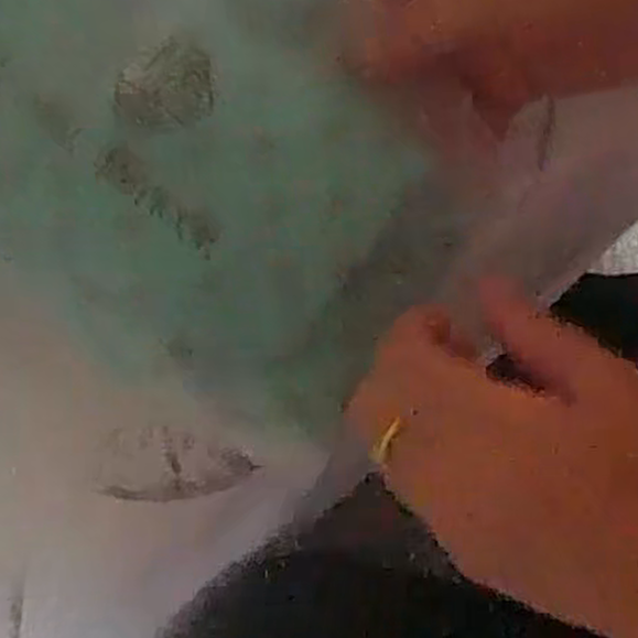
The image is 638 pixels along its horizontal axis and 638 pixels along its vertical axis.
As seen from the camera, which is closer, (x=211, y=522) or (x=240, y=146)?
(x=240, y=146)

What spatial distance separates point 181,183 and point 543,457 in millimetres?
146

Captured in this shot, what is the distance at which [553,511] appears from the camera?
242mm

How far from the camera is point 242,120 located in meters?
0.286

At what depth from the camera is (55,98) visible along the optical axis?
0.945ft

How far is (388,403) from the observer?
253 mm

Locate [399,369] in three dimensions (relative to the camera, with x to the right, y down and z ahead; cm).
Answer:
(2.4, 1.5, 25.1)

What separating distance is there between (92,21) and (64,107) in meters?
0.032

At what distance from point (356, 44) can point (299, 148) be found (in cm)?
4.1

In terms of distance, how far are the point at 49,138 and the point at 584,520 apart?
0.209 m

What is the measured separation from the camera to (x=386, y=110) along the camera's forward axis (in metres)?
0.286

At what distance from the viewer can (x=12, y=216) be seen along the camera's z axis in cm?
28.7

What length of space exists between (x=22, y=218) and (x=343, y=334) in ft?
0.372

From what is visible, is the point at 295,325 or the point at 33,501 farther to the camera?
the point at 33,501

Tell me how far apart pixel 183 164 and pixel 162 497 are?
0.413 ft

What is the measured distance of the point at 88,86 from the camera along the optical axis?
0.942 ft

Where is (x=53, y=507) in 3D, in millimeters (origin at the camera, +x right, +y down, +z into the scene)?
(-96, 68, 320)

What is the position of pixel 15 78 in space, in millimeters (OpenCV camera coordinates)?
(-102, -82, 290)

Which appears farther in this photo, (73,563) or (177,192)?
(73,563)

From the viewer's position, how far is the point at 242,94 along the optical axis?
28.7 centimetres

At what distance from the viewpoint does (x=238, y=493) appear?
330mm
